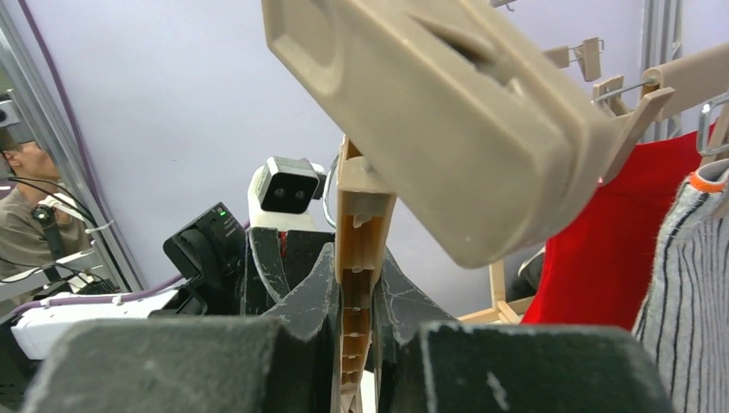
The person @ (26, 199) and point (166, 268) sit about 881 mm from each other.
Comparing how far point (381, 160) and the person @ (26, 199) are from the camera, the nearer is point (381, 160).
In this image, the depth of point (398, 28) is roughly 66 mm.
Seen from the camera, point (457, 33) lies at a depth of 67 mm.
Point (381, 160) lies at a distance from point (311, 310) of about 36 mm.
